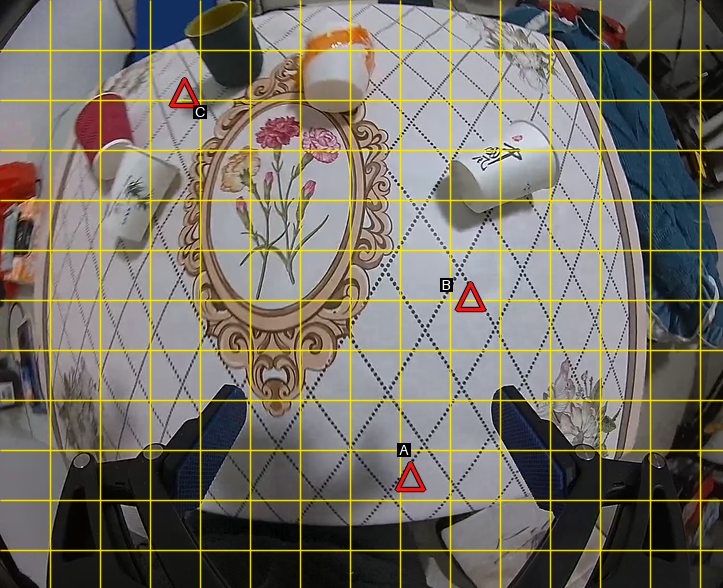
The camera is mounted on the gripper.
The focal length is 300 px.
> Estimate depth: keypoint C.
0.286 m
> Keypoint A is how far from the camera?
0.246 m
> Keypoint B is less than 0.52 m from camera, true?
yes
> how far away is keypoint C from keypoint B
0.446 m
